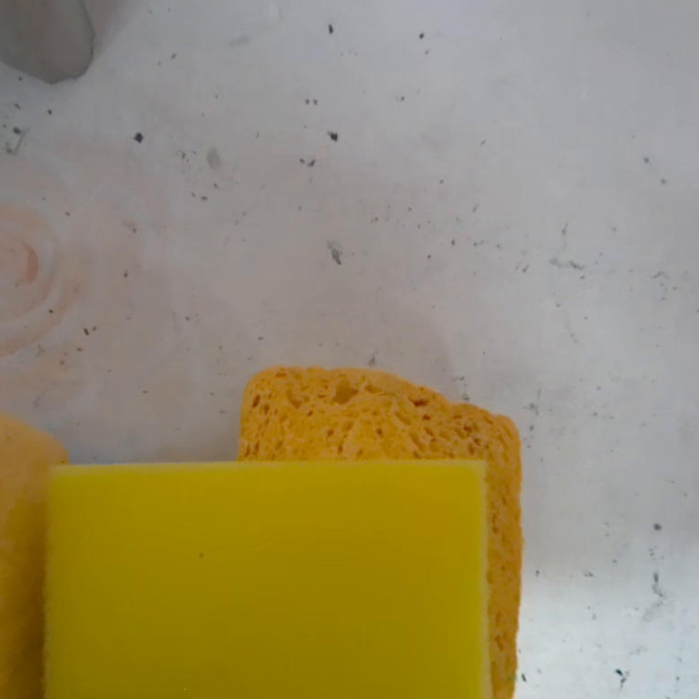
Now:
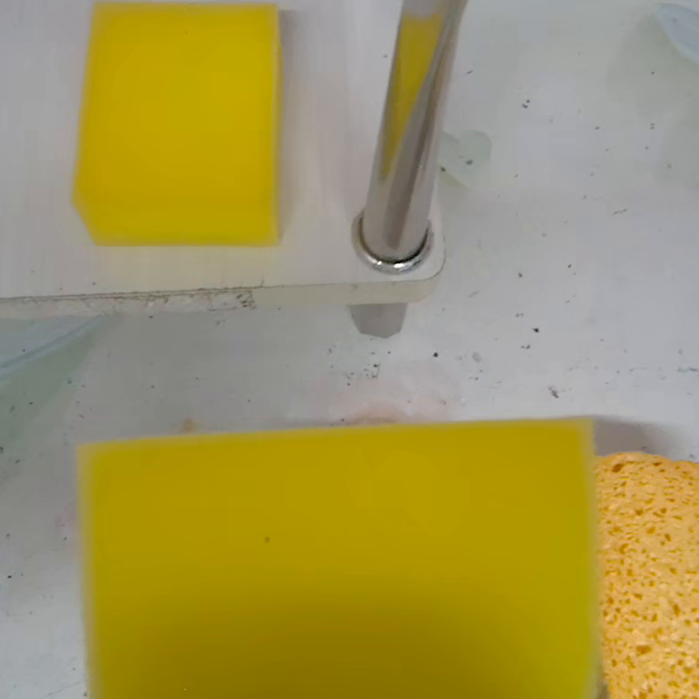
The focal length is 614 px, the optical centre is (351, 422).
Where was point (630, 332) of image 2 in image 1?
[492, 179]
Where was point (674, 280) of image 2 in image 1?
[587, 108]
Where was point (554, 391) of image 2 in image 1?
[336, 251]
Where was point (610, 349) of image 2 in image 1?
[451, 201]
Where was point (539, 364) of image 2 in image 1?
[323, 198]
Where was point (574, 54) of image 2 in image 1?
out of view
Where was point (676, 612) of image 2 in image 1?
hidden
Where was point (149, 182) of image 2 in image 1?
out of view
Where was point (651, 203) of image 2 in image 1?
out of view
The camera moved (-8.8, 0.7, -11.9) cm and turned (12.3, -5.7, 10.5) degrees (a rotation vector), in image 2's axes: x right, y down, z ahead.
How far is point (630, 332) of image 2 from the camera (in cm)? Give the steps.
Same point in image 1: (492, 179)
Lens distortion: small, but non-square pixels can throw off triangulation
Estimated depth ≈ 30.2 cm
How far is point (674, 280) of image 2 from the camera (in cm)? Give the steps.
Same point in image 1: (587, 108)
Lens distortion: small, but non-square pixels can throw off triangulation
Estimated depth ≈ 31.1 cm
